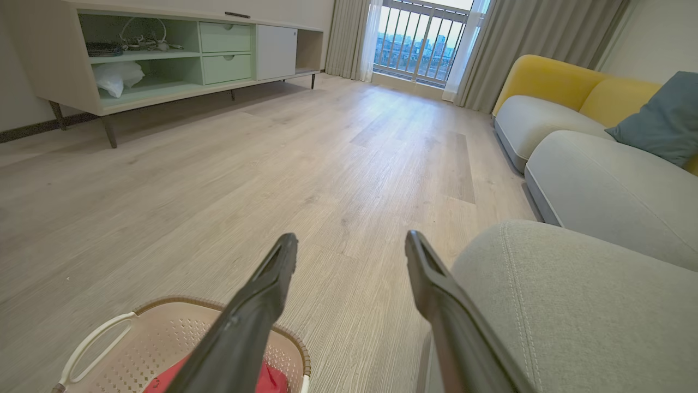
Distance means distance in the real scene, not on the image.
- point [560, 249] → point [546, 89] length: 266 cm
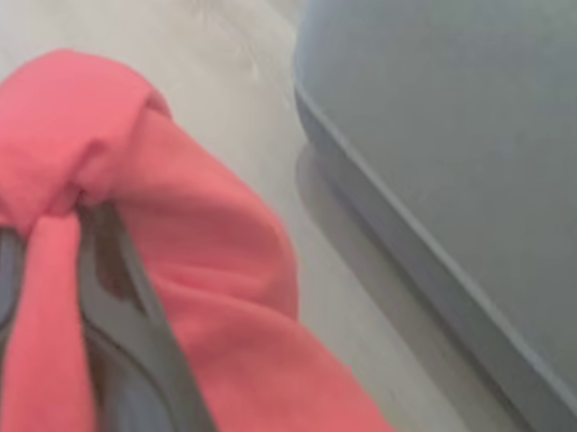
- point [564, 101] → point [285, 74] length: 45 cm
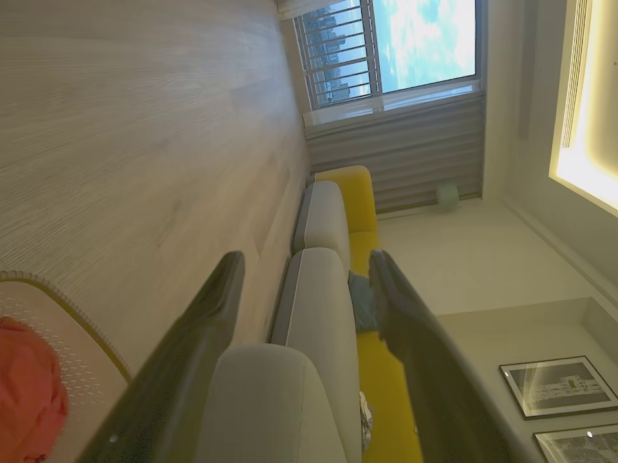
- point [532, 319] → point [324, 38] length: 346 cm
